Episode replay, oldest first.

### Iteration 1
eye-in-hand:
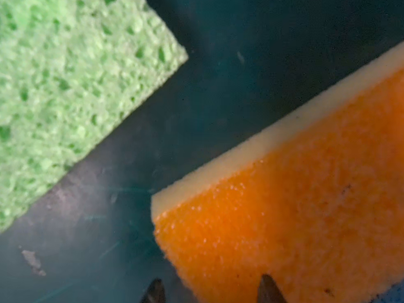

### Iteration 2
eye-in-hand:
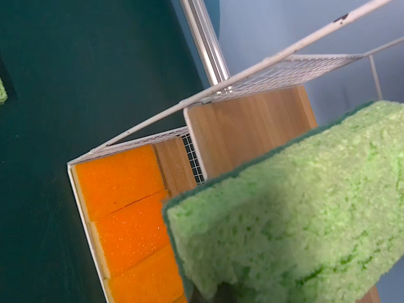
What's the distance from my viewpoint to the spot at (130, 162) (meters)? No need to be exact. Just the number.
0.39

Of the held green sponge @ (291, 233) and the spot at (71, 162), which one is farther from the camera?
spot at (71, 162)

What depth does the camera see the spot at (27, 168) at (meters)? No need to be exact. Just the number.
0.34

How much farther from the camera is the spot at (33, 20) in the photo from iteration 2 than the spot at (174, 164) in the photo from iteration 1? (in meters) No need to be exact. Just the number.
0.27

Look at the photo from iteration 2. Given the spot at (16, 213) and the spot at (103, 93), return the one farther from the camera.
spot at (103, 93)

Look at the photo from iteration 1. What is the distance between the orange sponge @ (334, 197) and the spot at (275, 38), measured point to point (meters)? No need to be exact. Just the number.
0.05

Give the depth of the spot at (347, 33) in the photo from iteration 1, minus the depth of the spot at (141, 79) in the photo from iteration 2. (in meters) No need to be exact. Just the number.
-0.37

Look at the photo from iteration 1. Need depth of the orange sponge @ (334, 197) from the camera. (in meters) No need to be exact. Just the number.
0.09

